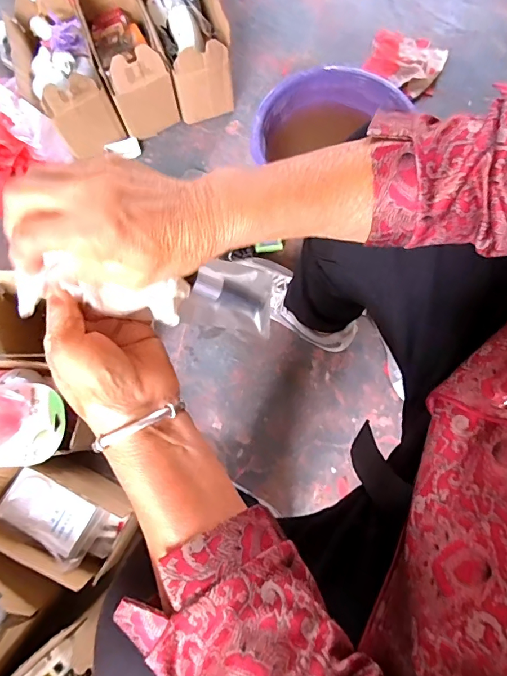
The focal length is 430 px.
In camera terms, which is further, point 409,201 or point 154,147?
point 154,147

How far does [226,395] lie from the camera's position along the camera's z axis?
0.74 metres

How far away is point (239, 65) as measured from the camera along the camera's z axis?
2.940ft

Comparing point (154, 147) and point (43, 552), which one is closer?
point (43, 552)

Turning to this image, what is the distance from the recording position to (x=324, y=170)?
269mm

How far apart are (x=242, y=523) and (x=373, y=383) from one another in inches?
20.85

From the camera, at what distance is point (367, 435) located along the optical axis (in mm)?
401

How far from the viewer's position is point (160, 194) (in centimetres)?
24.2

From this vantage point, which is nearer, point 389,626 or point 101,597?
point 389,626

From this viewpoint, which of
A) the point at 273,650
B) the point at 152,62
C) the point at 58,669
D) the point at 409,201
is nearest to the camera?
the point at 273,650

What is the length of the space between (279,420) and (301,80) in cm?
60.4

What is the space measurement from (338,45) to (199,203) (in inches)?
34.50

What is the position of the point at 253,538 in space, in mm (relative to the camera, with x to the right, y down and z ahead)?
(0, 116, 252)

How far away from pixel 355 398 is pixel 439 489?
0.49m

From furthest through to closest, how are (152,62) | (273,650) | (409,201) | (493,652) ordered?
(152,62) → (409,201) → (273,650) → (493,652)

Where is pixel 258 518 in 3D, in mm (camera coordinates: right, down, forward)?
(3, 109, 264)

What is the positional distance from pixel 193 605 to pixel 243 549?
0.121 ft

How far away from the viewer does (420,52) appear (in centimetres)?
88.2

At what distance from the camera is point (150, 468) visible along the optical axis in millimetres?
245

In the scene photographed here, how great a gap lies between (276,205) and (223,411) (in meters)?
0.52

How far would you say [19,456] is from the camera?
1.785 ft

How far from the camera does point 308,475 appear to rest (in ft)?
2.35

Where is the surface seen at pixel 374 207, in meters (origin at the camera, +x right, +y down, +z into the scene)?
(0.077, -0.083, 0.270)
